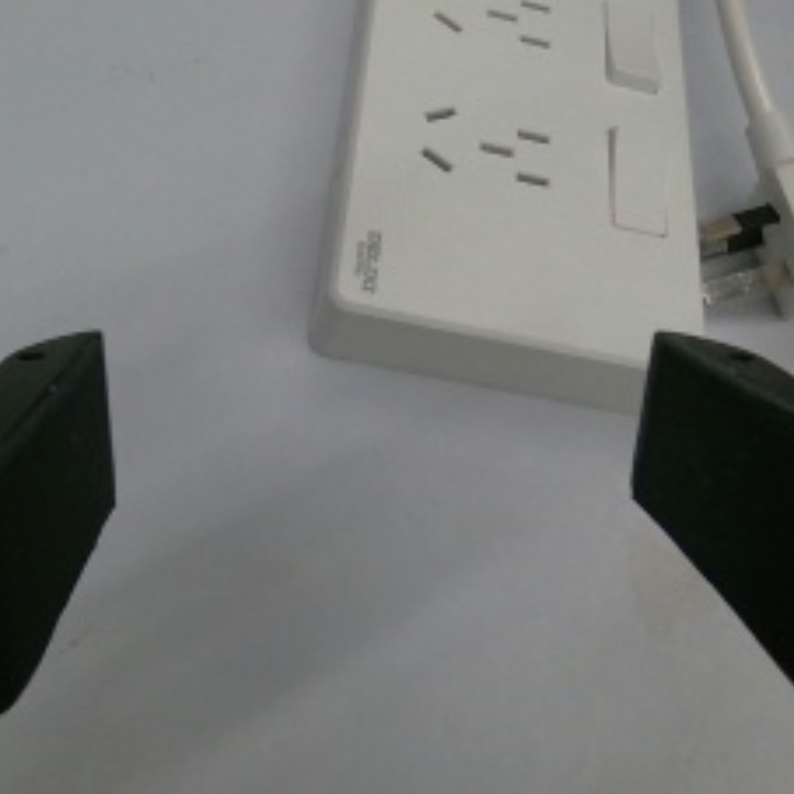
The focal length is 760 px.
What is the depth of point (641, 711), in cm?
15.9
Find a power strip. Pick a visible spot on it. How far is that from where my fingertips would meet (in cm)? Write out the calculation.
Where the fingertips would meet: at (394, 418), depth ≈ 11.2 cm
Power strip: at (512, 264), depth ≈ 16.7 cm
Ahead = object depth - fingertip depth = 16.7 - 11.2 = 5.5 cm
Right of the fingertips ≈ 3.1 cm
Down from the fingertips ≈ -3.1 cm
Total distance = √(ahead² + right² + down²) = √(5.5² + 3.1² + (-3.1)²) = 7.0 cm
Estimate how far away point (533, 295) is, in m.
0.165
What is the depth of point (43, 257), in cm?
17.6
